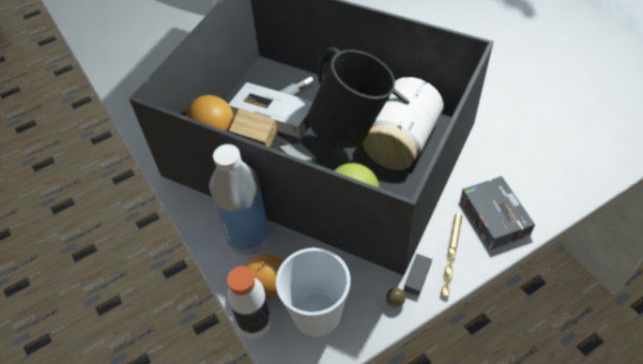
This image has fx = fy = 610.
which nearer pixel x=324, y=0 or the bottle at x=238, y=202: bottle at x=238, y=202
pixel x=541, y=135 depth (cm): 96
pixel x=335, y=326 depth value (cm): 78
pixel x=511, y=250 depth value (cm): 84
the mug at x=344, y=105 distance from lens (cm): 79
nearer of the block at x=418, y=274 and pixel x=260, y=66: block at x=418, y=274
farthest of pixel x=132, y=77 and pixel x=459, y=214: pixel x=132, y=77
the box at x=497, y=212 z-depth (cm): 84
